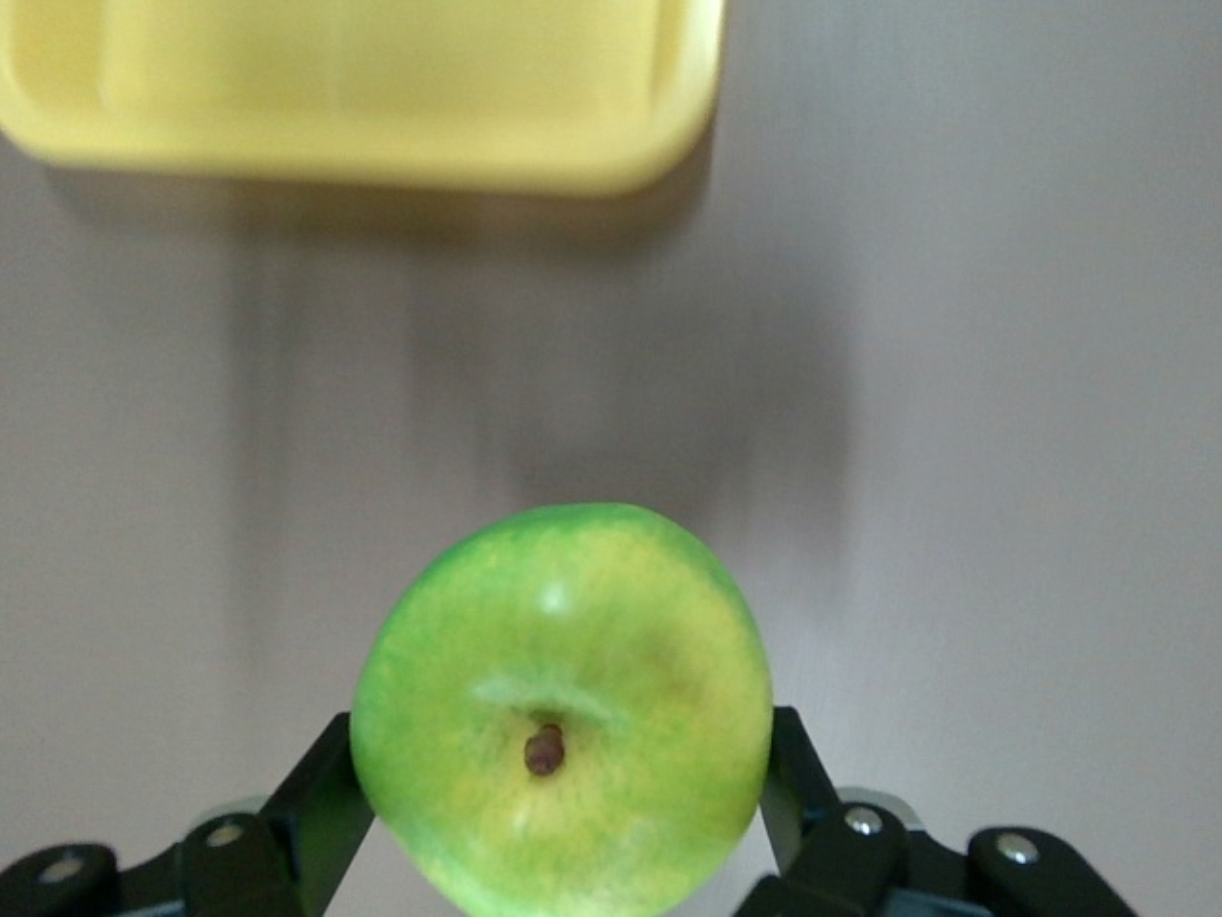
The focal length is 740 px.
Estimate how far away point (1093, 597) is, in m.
0.233
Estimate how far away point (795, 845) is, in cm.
11.7
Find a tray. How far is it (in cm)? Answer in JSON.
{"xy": [566, 96], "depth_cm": 25.1}
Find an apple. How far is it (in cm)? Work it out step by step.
Pixel: (562, 705)
Endpoints: (352, 709), (770, 709)
Apparent span = 770 − 352 = 418 px
True span ≈ 7.2 cm
Depth = focal length × true span ÷ apparent span = 740 × 7.2 ÷ 418 = 12.7 cm
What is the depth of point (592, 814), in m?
0.115
